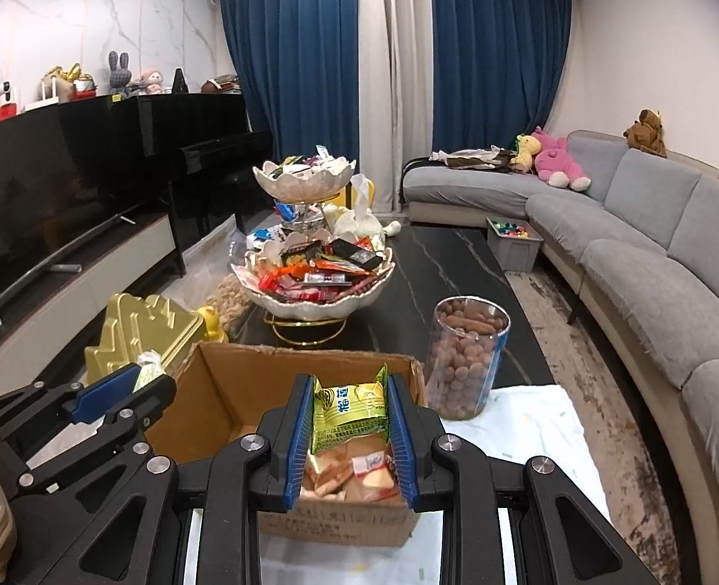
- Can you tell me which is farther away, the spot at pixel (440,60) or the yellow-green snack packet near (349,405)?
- The spot at pixel (440,60) is farther.
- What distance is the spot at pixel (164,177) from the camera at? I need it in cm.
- That's 143.9 centimeters.
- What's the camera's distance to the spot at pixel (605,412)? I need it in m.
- 0.783 meters from the camera.
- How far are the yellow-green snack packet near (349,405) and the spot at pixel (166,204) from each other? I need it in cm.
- I'd say 187.1 centimeters.
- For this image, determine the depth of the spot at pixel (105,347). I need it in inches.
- Estimated at 11.8 inches.
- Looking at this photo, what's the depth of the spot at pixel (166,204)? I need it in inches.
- 60.2 inches.
